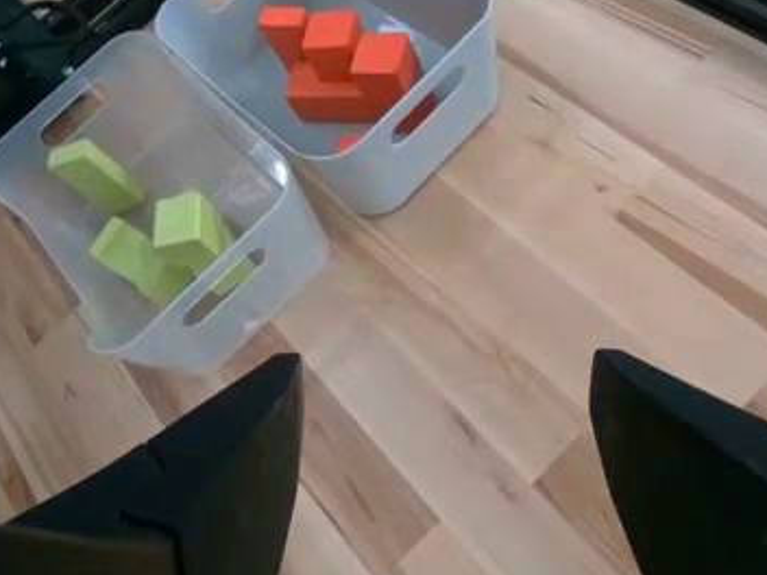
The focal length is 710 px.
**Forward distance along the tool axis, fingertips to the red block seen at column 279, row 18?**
37.9 cm

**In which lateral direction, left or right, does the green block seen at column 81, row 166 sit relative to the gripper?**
left

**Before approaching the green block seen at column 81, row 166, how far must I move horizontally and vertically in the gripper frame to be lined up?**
21.0 cm to the left, 4.8 cm down

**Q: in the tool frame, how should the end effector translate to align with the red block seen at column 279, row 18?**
8.1 cm to the left, 4.1 cm up

